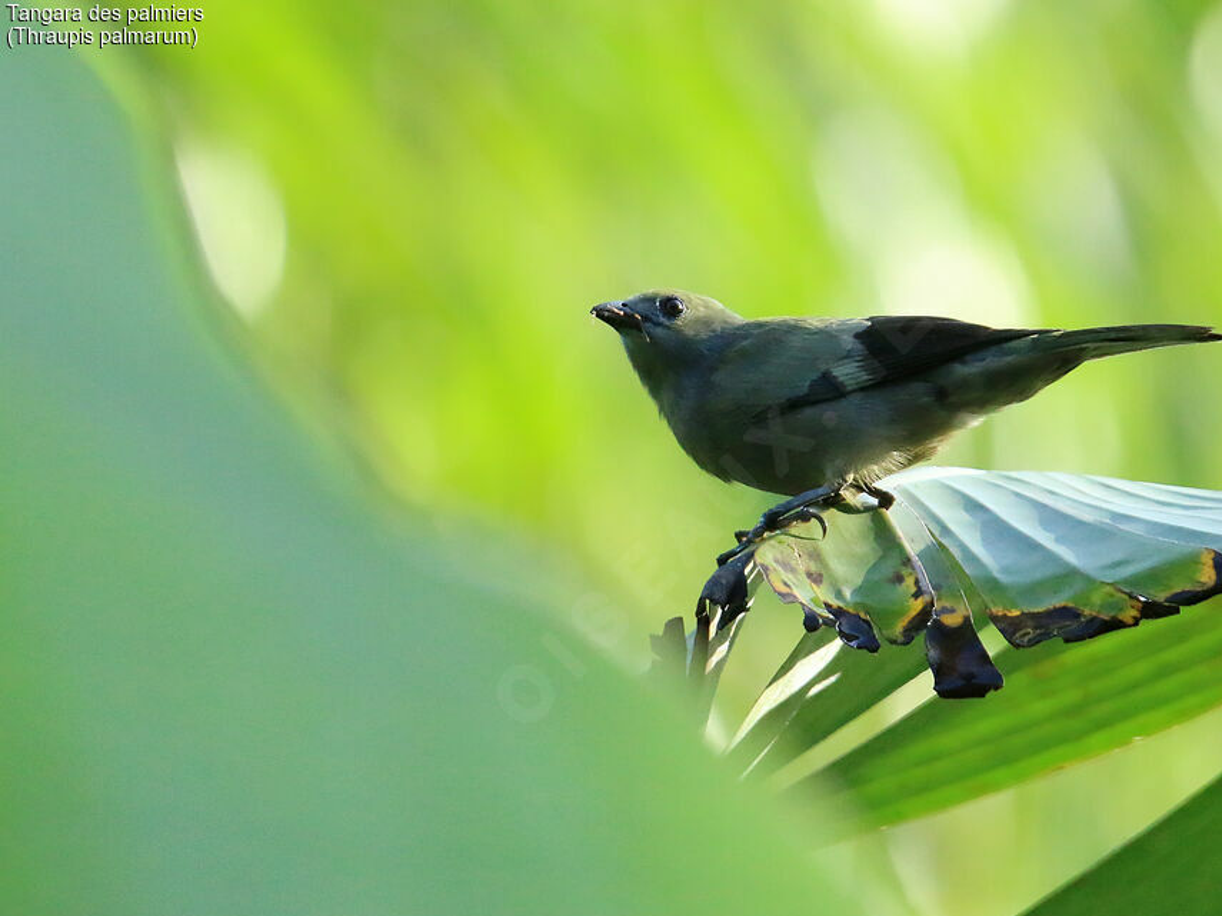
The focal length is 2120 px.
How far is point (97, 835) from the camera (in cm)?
21.8
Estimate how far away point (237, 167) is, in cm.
61.7
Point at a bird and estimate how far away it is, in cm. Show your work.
Pixel: (838, 386)
Edge pixels: (658, 400), (1219, 339)
Apparent size = sqrt((1219 - 658)^2 + (400 - 339)^2) = 564 px
Real size ≈ 15.5 cm
Distance from the camera = focal length * real size / apparent size = 2120 * 15.5 / 564 = 58.3 cm
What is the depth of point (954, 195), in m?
0.78
